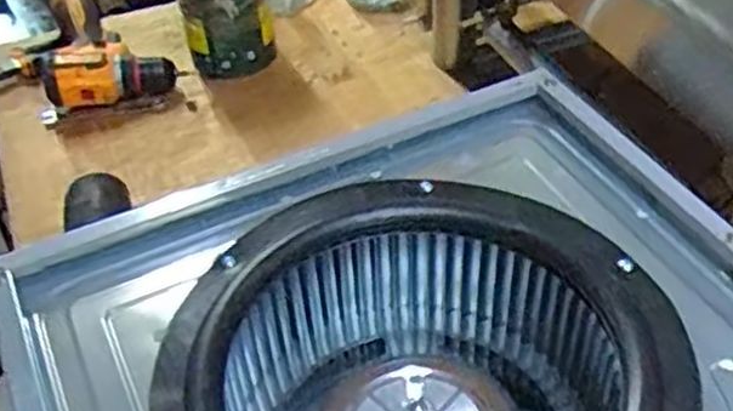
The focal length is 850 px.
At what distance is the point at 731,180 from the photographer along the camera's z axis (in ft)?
2.28

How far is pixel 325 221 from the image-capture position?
0.55 meters

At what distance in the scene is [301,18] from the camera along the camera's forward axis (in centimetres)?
107.7

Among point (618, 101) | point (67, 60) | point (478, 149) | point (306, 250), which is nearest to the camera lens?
point (306, 250)

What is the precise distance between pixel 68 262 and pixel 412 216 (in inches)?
8.56

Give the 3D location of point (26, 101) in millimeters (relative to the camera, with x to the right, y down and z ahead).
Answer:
(-382, -117, 963)

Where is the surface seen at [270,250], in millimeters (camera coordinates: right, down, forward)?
(-60, 28, 535)

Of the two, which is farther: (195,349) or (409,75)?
(409,75)

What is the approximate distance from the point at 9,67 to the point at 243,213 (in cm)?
57.9

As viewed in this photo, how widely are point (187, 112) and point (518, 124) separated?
1.538ft

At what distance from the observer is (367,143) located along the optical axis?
583 mm

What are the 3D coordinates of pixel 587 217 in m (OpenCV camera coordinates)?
(0.142, 0.008, 0.543)

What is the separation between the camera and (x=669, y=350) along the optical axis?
0.45 m

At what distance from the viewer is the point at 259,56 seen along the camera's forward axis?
984 millimetres

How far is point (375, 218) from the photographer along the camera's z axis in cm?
54.9

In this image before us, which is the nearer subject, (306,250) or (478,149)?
(306,250)

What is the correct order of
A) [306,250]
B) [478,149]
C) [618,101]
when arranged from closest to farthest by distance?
[306,250] → [478,149] → [618,101]

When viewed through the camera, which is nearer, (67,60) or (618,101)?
(618,101)

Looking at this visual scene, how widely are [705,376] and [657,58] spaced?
0.35 m

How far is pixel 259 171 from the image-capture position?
22.05 inches

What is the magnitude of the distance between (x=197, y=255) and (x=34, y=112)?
50.3 centimetres

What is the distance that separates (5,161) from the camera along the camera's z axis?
0.94m

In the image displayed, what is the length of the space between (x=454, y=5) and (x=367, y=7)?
152 mm
